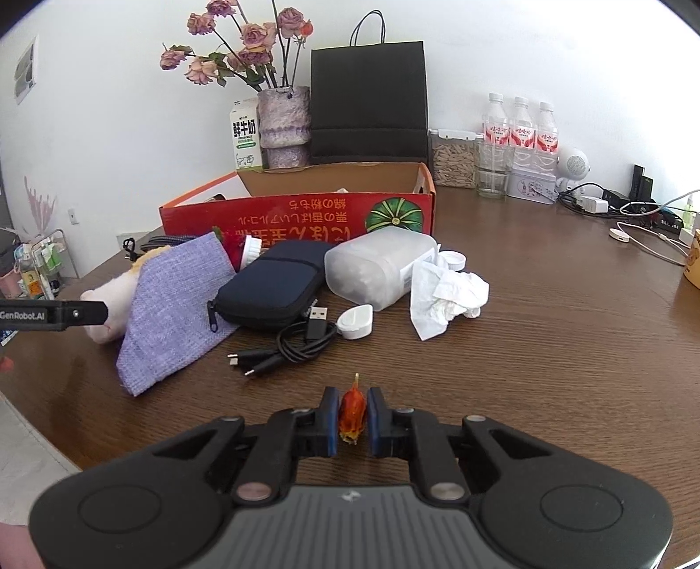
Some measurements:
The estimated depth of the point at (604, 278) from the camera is 0.303 m.
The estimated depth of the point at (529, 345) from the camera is 0.215 m.
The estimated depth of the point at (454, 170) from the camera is 0.652 m.
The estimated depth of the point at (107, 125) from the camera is 0.915 m.
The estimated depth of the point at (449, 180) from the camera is 0.666 m.
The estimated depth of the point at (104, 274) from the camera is 0.388 m.
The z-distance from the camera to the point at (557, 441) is 0.141 m.
